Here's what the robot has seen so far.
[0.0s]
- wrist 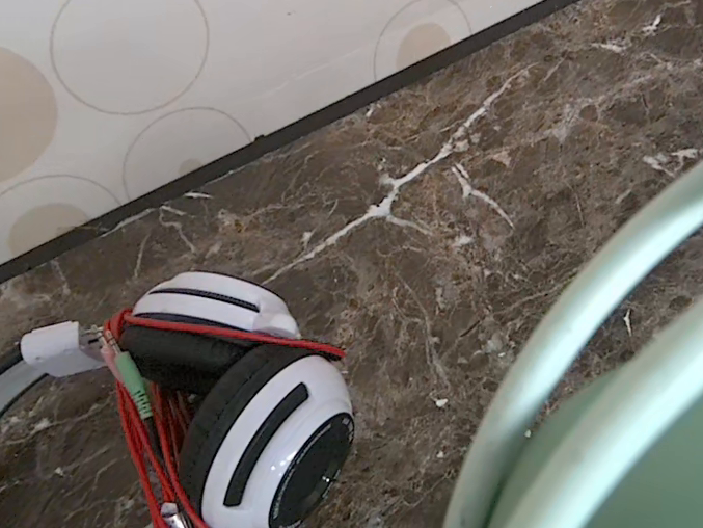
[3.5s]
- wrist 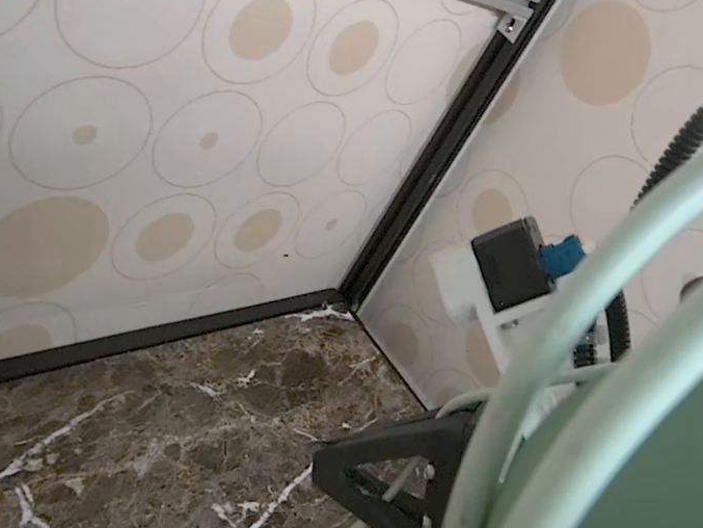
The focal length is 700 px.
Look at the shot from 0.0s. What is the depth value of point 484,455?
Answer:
about 8.1cm
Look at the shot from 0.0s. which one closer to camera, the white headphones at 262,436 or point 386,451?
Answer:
the white headphones at 262,436
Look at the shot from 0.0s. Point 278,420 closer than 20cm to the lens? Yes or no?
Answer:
no
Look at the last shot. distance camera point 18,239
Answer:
about 60.2cm
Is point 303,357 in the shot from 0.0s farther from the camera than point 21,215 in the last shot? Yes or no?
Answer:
no
